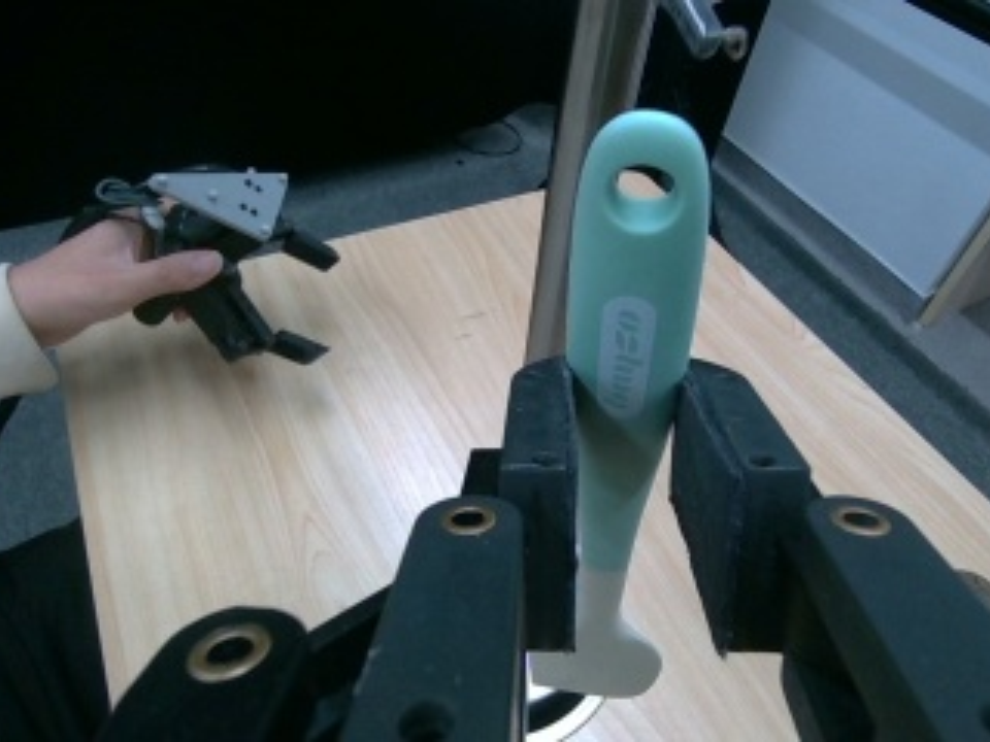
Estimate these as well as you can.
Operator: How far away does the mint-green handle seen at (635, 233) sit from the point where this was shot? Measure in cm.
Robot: 8.5 cm.
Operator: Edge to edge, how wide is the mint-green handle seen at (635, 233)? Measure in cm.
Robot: 1.7 cm.
